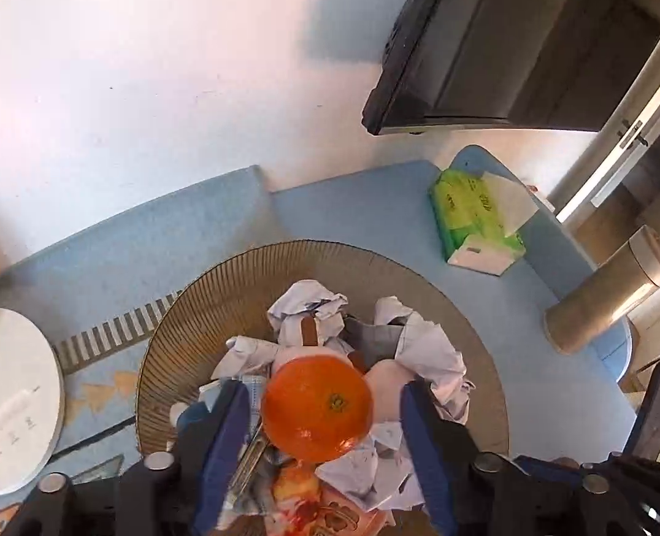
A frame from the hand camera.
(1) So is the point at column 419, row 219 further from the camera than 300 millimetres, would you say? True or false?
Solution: true
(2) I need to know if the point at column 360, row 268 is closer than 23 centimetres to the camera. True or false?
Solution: false
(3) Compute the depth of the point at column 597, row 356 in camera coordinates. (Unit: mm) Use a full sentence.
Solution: The camera is separated from the point at column 597, row 356 by 458 millimetres.
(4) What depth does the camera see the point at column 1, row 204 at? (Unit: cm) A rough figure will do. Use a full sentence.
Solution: The depth of the point at column 1, row 204 is 21 centimetres.
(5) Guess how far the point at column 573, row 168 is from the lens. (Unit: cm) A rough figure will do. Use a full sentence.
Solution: Seen from the camera, the point at column 573, row 168 lies at a depth of 157 centimetres.
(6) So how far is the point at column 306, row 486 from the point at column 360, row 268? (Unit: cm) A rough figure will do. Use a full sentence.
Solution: The point at column 360, row 268 lies at a distance from the point at column 306, row 486 of about 19 centimetres.
